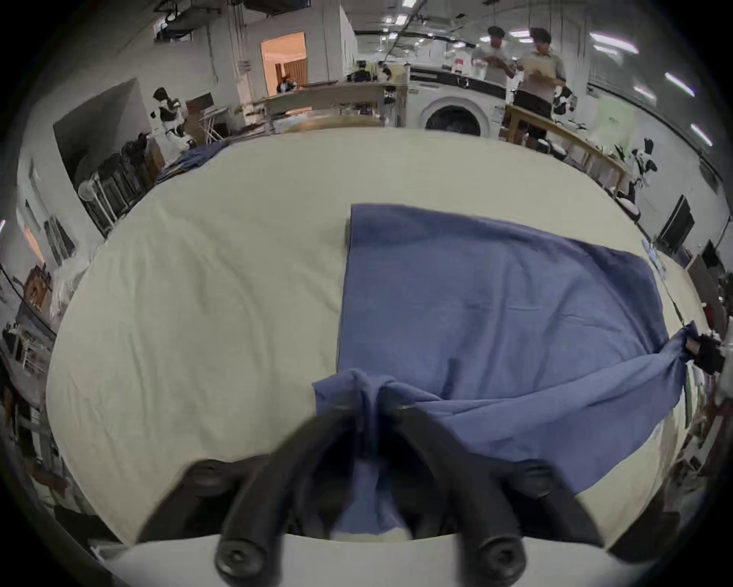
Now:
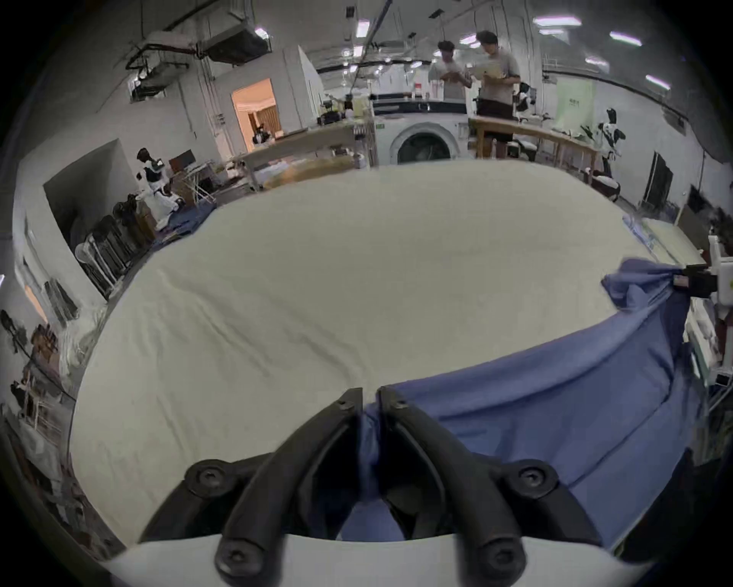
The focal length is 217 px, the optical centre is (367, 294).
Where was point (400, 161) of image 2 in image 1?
[428, 128]
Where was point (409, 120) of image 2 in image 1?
[444, 92]
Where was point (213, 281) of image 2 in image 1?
[211, 212]
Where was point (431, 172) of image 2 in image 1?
[460, 143]
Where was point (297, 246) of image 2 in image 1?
[308, 185]
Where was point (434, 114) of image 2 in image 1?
[471, 91]
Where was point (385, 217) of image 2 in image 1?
[407, 172]
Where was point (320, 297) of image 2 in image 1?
[325, 237]
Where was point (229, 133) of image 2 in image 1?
[253, 80]
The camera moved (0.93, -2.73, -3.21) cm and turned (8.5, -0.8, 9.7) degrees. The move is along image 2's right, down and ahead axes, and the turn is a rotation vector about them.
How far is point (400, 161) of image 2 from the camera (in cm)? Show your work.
Match in image 1: (428, 128)
Lens distortion: too large to triangulate
Depth: about 116.7 cm
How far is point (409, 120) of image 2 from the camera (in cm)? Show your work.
Match in image 1: (444, 92)
Lens distortion: too large to triangulate
Depth: about 95.6 cm
